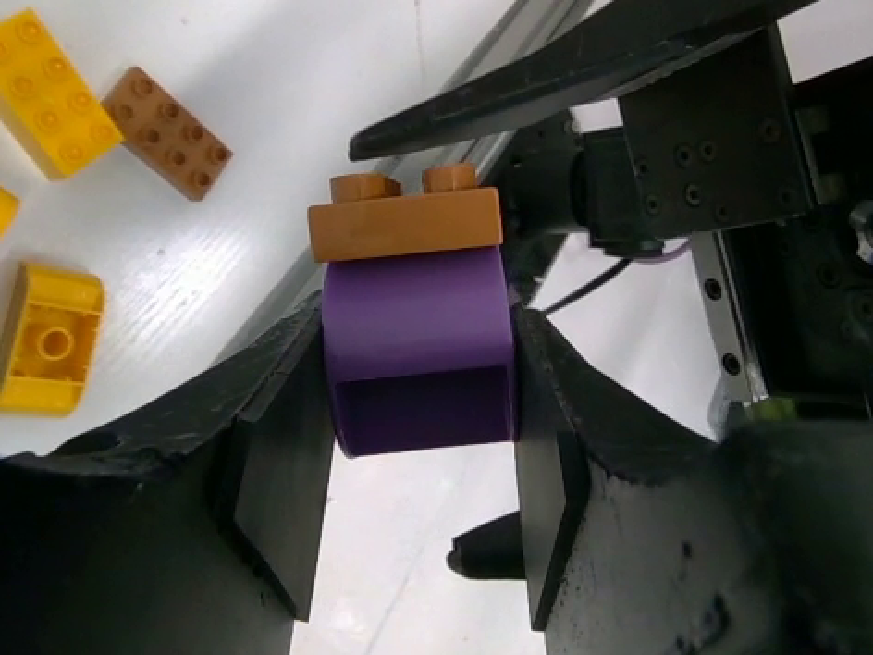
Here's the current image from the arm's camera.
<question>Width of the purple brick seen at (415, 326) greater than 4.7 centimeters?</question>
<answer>No</answer>
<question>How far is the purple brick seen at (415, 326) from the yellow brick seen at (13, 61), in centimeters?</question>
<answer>~25.1 centimeters</answer>
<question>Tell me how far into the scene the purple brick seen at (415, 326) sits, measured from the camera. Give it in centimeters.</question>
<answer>~12.1 centimeters</answer>
